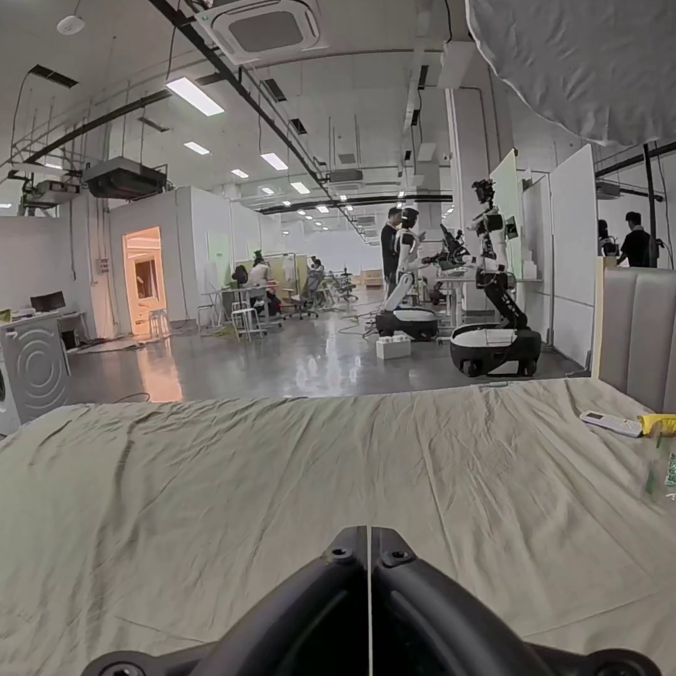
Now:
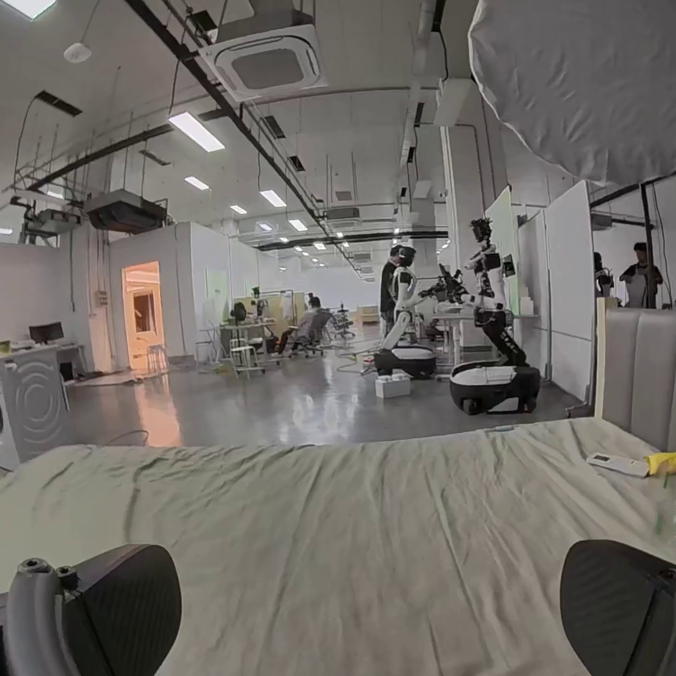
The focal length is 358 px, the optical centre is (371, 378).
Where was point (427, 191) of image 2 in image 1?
[432, 154]
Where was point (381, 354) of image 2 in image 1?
[383, 315]
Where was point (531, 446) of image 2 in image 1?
[524, 401]
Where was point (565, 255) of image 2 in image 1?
[568, 219]
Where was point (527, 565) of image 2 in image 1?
[510, 515]
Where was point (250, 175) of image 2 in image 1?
[250, 139]
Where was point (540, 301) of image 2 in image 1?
[544, 265]
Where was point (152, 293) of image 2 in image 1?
[154, 259]
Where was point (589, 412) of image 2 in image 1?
[587, 374]
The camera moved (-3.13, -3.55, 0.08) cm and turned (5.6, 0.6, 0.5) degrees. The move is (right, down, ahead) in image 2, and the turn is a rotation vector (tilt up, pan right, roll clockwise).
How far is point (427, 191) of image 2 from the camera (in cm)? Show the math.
Match in image 1: (432, 154)
Lens distortion: too large to triangulate
Depth ≈ 667.8 cm
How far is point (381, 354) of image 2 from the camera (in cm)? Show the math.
Match in image 1: (383, 315)
Lens distortion: small
With the camera's turn undone = (383, 315) rotated by (-5.6, -0.6, -0.5) degrees = (379, 351)
Parallax in y = 351 - 354 = -3 px, too small to triangulate
Depth ≈ 407.5 cm
